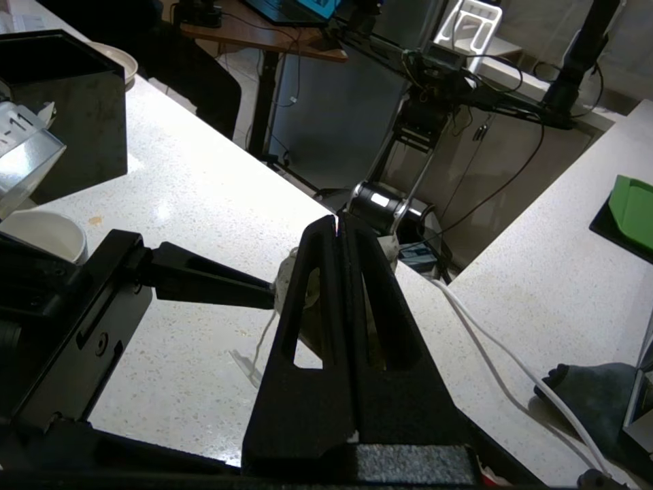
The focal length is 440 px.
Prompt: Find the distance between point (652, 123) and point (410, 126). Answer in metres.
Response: 0.751 metres

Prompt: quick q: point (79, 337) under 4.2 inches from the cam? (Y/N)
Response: N

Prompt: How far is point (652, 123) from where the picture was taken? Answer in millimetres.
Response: 1416 millimetres

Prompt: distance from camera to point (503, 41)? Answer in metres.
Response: 1.792 metres

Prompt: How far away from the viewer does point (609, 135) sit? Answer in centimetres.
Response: 123.1 centimetres

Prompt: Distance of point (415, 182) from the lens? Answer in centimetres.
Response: 147.1 centimetres

